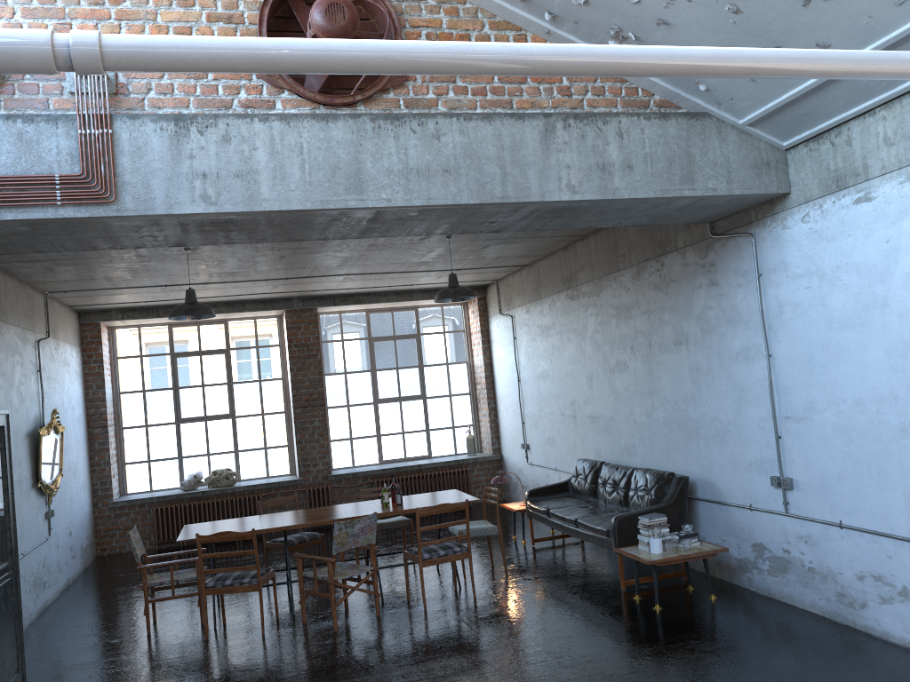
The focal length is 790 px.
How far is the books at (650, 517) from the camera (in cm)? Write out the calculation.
Opposite edges: (638, 520), (666, 516)
Physical size ≈ 26.6 cm
Size in the image = √((666 - 638)² + (520 - 516)²) = 28 px
Depth = focal length × physical size / size in the image = 790 × 26.6 / 28 = 750.5 cm
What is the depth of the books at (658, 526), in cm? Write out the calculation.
Opposite edges: (637, 528), (670, 526)
Physical size ≈ 30.2 cm
Size in the image = √((670 - 637)² + (528 - 526)²) = 33 px
Depth = focal length × physical size / size in the image = 790 × 30.2 / 33 = 723.0 cm
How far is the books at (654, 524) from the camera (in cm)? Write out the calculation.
Opposite edges: (637, 525), (668, 524)
Physical size ≈ 28.6 cm
Size in the image = √((668 - 637)² + (525 - 524)²) = 31 px
Depth = focal length × physical size / size in the image = 790 × 28.6 / 31 = 728.8 cm
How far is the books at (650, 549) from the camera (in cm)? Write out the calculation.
Opposite edges: (638, 549), (664, 548)
Physical size ≈ 24.0 cm
Size in the image = √((664 - 638)² + (549 - 548)²) = 26 px
Depth = focal length × physical size / size in the image = 790 × 24.0 / 26 = 729.2 cm
